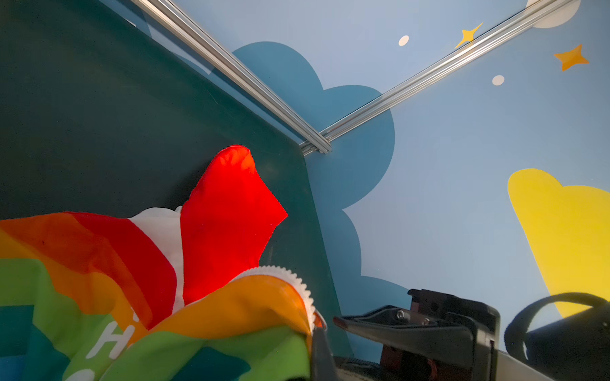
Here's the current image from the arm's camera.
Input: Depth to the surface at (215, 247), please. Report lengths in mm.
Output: About 315 mm
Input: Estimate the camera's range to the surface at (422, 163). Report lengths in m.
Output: About 0.629 m
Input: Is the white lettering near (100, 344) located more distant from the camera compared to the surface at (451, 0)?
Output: Nope
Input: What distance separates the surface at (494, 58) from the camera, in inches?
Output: About 22.9 in
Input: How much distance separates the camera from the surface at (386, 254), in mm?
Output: About 640 mm
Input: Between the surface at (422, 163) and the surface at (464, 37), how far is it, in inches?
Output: About 11.3 in
